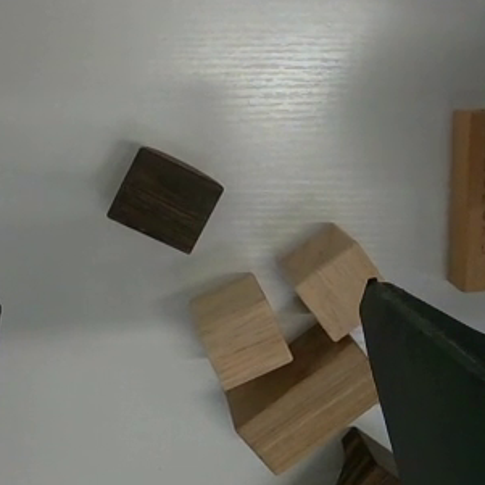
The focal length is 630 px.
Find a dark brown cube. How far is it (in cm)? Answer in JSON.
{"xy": [168, 198], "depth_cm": 23.7}
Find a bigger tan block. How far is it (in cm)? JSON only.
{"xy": [292, 408], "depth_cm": 25.0}
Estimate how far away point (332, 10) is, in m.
0.242
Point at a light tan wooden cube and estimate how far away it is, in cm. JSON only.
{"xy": [329, 269], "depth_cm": 23.8}
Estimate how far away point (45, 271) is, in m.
0.256
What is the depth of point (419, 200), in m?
0.264
